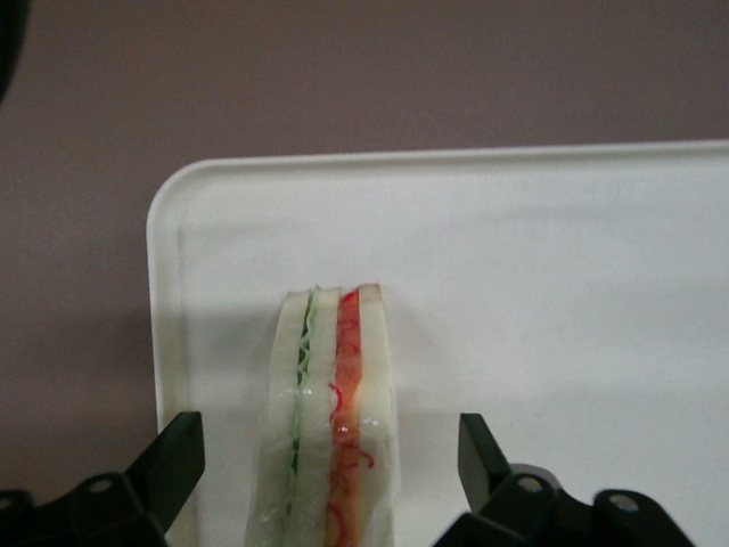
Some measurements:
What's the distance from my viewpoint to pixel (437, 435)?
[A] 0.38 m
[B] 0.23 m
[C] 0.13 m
B

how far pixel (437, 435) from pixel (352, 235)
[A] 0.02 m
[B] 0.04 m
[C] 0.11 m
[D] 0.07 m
C

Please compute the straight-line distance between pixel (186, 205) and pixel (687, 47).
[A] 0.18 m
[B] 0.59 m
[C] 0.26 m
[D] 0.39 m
C

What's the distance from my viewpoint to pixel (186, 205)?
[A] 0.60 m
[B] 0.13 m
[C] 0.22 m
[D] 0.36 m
C

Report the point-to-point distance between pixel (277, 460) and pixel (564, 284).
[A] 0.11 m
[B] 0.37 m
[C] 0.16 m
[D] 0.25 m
C

